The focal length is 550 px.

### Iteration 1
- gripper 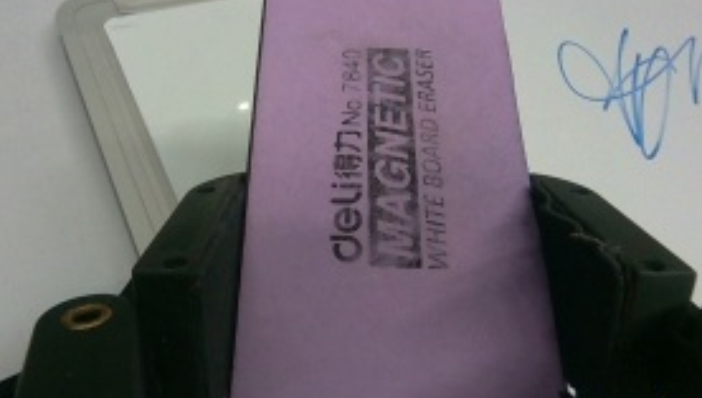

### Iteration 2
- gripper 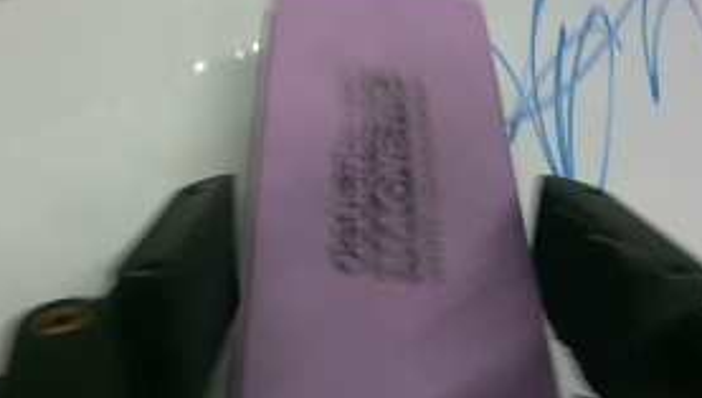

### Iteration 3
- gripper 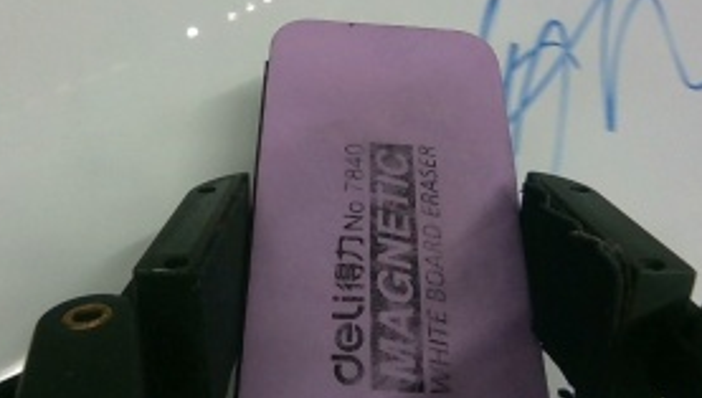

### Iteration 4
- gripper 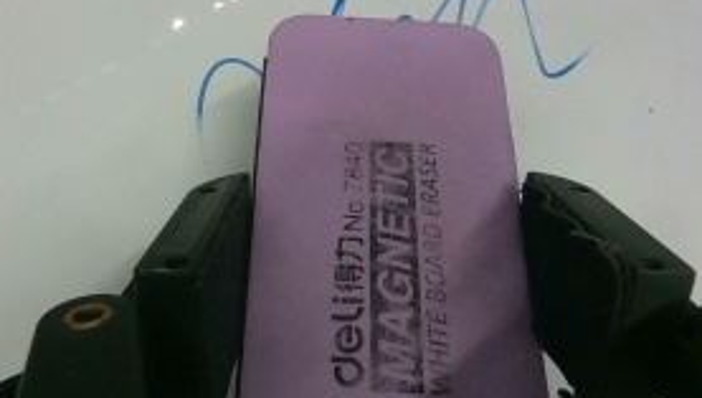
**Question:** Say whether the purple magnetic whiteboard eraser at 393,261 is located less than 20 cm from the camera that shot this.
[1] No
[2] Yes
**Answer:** [2] Yes

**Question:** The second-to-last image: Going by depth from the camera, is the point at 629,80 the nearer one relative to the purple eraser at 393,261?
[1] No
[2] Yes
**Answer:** [1] No

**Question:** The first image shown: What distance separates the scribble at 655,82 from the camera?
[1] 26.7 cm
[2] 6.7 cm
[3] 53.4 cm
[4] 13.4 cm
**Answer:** [1] 26.7 cm

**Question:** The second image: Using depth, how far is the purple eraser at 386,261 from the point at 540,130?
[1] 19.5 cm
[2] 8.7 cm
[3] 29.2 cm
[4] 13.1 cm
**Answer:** [2] 8.7 cm

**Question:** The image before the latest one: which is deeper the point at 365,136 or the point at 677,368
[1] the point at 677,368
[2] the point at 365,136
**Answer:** [2] the point at 365,136

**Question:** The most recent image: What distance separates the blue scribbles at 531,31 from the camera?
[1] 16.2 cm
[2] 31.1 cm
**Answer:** [1] 16.2 cm

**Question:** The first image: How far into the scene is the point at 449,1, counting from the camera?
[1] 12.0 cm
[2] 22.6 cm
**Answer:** [1] 12.0 cm

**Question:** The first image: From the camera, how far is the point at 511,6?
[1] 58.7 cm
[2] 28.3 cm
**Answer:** [2] 28.3 cm

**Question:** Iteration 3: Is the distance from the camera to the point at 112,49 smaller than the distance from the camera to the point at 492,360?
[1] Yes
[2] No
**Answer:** [2] No

